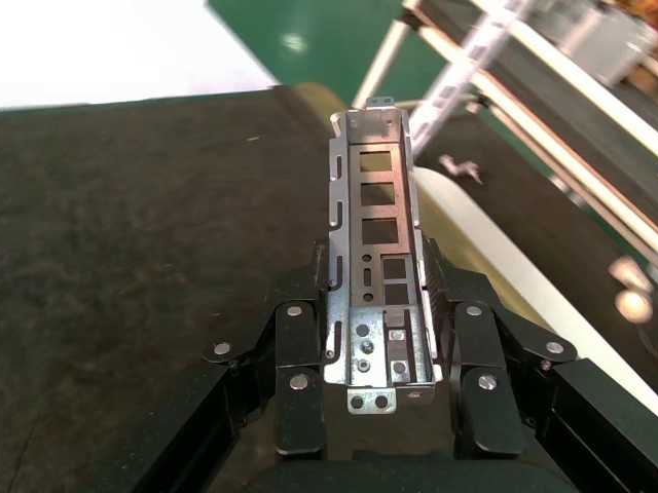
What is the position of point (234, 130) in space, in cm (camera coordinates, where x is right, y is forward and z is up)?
(-7.0, 33.8, 8.6)

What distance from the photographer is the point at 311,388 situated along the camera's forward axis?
0.093 metres

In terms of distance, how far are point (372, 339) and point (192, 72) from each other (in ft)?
1.617

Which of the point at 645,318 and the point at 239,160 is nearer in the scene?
the point at 239,160

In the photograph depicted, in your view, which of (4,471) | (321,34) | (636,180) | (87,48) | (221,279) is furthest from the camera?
(321,34)

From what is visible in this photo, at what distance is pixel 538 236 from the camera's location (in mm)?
1173

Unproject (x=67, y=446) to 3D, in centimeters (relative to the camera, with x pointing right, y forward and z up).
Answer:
(-9.8, 17.1, -7.6)

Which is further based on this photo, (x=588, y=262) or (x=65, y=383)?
(x=588, y=262)

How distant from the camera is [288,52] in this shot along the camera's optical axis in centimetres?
218.4

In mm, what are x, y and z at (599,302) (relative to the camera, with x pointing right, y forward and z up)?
(696, 1109, -144)

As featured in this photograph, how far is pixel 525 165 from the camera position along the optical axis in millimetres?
1415

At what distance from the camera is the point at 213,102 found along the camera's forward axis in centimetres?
35.0

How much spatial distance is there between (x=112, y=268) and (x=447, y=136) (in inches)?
48.00

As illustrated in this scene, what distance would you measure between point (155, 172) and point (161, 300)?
9.5cm

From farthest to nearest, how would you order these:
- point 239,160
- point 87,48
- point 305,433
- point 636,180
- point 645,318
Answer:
point 645,318 > point 636,180 > point 87,48 > point 239,160 > point 305,433

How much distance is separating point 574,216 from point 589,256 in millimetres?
159

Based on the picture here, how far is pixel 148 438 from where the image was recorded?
8.2 centimetres

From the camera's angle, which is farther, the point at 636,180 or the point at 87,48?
the point at 636,180

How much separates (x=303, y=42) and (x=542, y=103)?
169.3 centimetres

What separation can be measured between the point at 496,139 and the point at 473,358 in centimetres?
149.3

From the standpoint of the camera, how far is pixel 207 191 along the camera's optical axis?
0.289 metres

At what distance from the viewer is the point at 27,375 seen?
18.2cm

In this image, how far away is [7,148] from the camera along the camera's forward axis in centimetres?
25.2
